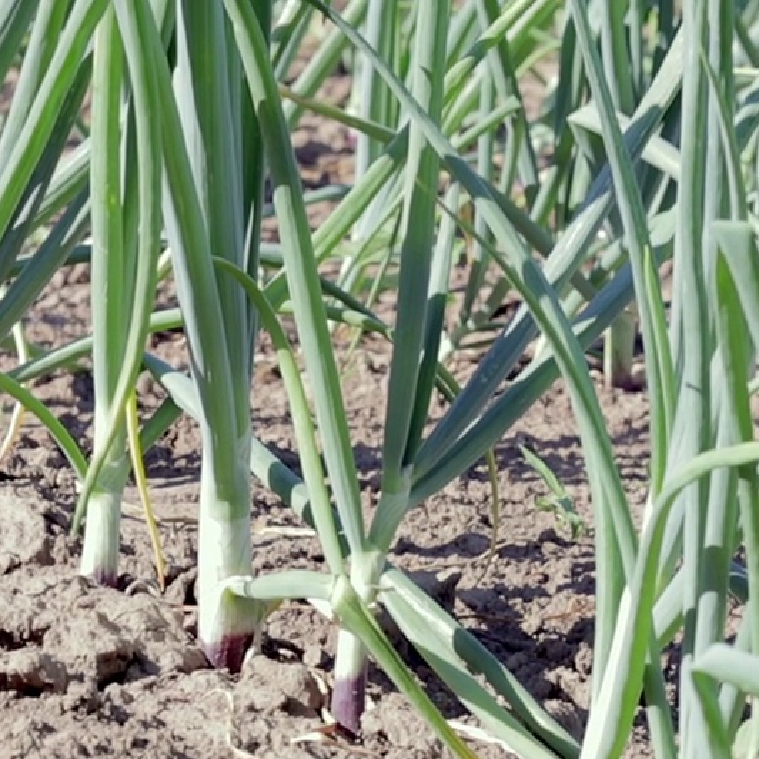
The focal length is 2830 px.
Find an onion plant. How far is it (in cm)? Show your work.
Location: (119, 297)
Edge pixels: (107, 582), (119, 27)
Apparent span = sqrt((119 - 107)^2 + (582 - 27)^2) = 555 px
True span: about 25.4 cm
Depth = focal length * true span / apparent span = 2830 * 25.4 / 555 = 129.5 cm
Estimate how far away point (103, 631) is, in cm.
134.7
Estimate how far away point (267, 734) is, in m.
1.303
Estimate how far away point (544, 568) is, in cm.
153.4
